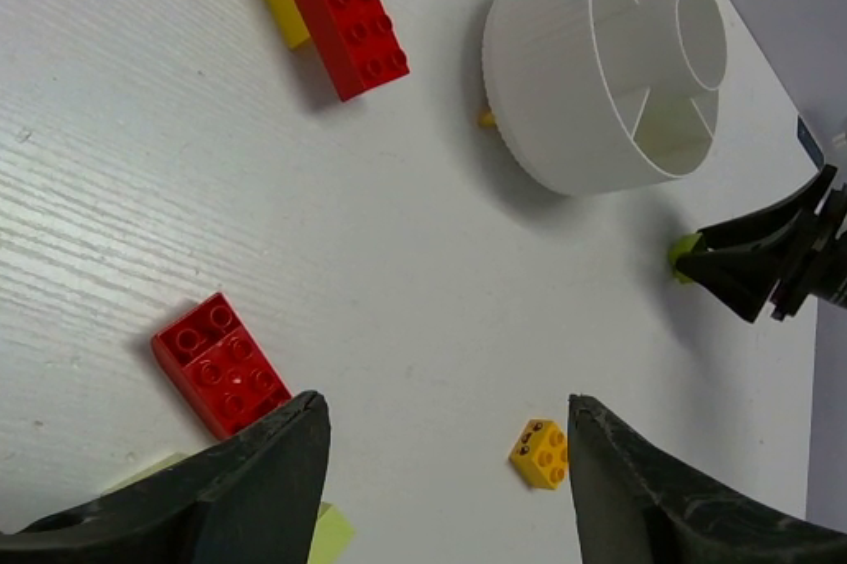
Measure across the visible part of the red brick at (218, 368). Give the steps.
Physical size ≈ 3.5 cm
Edge pixels: (182, 394), (256, 343)
Size in the image = √((256 − 182)² + (394 − 343)²) = 90 px
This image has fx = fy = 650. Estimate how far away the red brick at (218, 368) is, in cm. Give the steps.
Depth = focal length × physical size / size in the image = 650 × 3.5 / 90 = 25.3 cm
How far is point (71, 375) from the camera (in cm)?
23.6
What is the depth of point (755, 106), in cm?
71.7
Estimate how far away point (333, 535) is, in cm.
27.7
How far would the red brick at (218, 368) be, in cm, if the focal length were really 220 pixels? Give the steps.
Depth = focal length × physical size / size in the image = 220 × 3.5 / 90 = 8.6 cm
